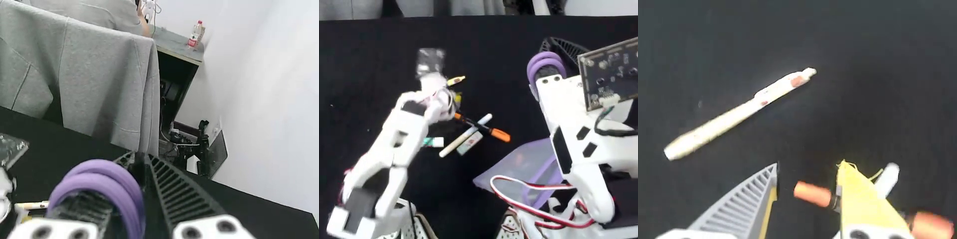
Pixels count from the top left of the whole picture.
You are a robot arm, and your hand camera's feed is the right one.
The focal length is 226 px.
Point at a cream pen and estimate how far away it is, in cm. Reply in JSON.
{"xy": [738, 115], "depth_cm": 19.4}
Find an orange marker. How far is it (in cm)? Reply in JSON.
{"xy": [812, 194], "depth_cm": 18.9}
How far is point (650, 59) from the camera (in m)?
0.196
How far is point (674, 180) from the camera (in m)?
0.179
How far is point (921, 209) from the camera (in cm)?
20.3
